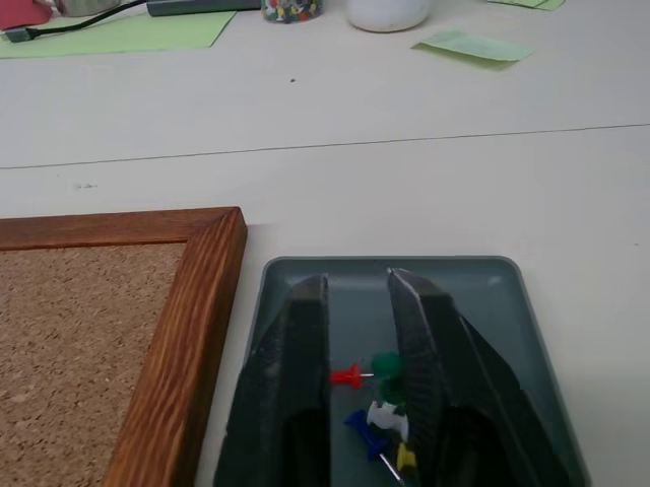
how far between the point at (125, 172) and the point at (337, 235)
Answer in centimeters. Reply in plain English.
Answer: Looks like 12.8 cm.
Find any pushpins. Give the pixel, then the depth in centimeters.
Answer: (378, 402), 12.2 cm
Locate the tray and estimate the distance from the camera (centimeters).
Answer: (498, 279), 14.8 cm
